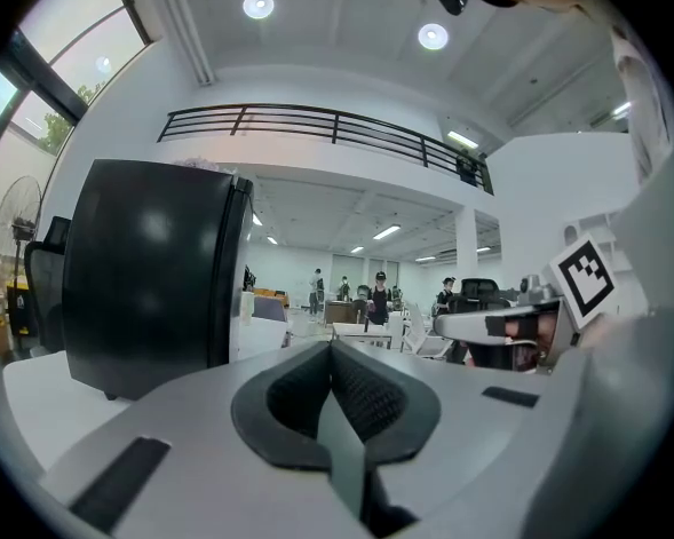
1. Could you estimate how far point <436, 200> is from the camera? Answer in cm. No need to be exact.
about 233cm
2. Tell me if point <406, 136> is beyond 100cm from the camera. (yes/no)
yes
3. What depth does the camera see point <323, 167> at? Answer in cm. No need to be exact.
about 194cm
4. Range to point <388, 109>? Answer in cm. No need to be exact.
about 243cm
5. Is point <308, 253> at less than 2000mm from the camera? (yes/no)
no
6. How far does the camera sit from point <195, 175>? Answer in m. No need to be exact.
about 0.24m
